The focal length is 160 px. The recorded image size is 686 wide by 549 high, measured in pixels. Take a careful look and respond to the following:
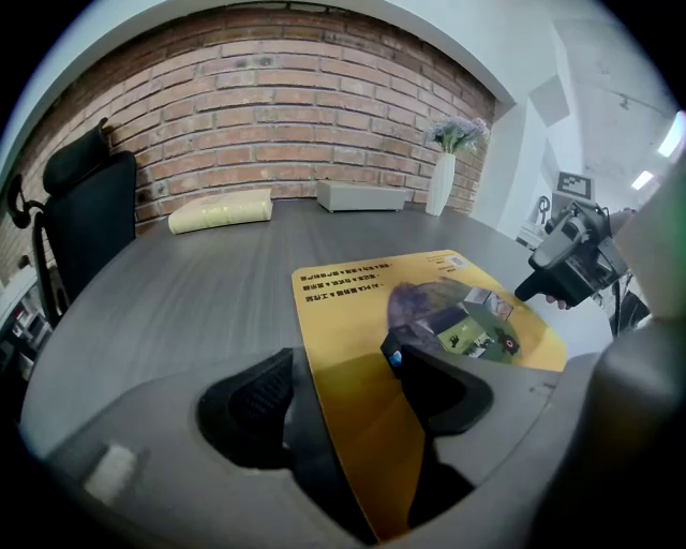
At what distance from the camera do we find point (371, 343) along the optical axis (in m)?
0.119

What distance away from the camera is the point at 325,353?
0.361ft

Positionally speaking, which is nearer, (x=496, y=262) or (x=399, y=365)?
(x=399, y=365)

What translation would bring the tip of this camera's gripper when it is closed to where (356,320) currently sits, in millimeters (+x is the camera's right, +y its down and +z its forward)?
(1, -11, 27)

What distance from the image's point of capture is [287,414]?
75 millimetres

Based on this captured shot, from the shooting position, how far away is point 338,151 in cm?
45.5

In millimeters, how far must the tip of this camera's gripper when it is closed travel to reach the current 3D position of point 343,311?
39

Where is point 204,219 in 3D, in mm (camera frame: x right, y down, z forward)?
(-288, -105, 260)

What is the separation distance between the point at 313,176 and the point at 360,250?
38.5cm

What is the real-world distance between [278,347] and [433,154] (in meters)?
0.815

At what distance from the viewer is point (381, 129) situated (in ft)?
1.455

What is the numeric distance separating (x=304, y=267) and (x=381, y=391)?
6.00 inches

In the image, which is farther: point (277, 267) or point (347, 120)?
point (347, 120)

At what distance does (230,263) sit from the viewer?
190 mm

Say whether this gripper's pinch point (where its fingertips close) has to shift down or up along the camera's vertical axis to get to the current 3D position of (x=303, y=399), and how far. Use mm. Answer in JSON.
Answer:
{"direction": "down", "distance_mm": 27}

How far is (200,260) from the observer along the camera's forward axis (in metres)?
0.189

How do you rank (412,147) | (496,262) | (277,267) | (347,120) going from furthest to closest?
(412,147) → (347,120) → (496,262) → (277,267)

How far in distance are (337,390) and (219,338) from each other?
0.333 ft

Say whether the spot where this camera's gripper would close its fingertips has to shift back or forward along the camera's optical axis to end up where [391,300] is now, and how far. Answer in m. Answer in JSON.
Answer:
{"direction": "forward", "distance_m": 0.049}

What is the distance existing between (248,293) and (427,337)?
0.176m

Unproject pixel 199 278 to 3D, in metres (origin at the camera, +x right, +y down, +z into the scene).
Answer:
(-0.179, 0.009, 0.160)

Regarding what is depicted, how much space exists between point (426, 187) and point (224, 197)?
0.741 metres

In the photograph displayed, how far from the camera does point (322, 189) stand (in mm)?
409

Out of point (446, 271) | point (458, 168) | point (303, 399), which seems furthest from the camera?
point (458, 168)

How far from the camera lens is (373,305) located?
0.153 meters

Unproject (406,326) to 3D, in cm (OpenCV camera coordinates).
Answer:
(5.4, 4.9, 13.4)

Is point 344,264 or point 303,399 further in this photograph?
point 344,264
